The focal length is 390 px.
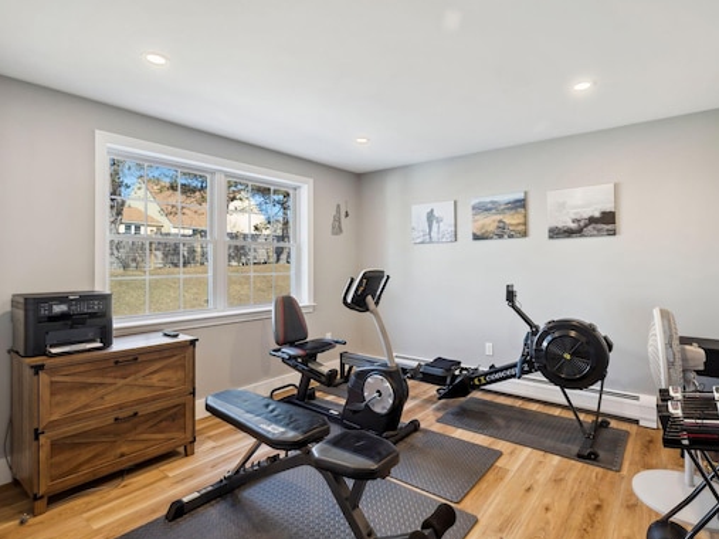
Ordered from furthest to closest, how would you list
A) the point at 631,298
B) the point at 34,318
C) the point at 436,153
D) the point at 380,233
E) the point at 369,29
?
1. the point at 380,233
2. the point at 436,153
3. the point at 631,298
4. the point at 34,318
5. the point at 369,29

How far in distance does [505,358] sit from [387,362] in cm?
169

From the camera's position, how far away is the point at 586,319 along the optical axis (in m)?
3.35

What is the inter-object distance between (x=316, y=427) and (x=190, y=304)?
2228 millimetres

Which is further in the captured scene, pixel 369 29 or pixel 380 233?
pixel 380 233

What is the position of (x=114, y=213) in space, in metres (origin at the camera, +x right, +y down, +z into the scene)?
(-1.91, -0.44, 3.25)

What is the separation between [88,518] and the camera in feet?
7.22

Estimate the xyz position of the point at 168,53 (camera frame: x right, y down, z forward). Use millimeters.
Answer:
(-1066, -1226, 2313)

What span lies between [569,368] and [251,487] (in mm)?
2195

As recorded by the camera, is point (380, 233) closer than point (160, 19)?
No

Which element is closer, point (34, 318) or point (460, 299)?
point (34, 318)

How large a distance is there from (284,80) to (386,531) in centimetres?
271

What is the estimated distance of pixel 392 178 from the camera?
4.81 meters

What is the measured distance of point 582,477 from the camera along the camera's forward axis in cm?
230

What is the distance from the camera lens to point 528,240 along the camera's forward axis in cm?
372

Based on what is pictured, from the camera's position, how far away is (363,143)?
12.7 ft

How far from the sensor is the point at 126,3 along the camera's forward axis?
1.90 meters

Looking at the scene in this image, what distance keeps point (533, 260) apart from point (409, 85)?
6.92 feet

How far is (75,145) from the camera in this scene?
292 cm

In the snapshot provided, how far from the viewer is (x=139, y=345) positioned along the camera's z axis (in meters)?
2.68

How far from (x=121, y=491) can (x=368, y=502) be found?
149 centimetres

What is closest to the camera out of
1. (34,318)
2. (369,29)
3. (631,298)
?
(369,29)

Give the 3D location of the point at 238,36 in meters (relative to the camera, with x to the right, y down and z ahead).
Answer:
(-0.62, -1.23, 2.12)
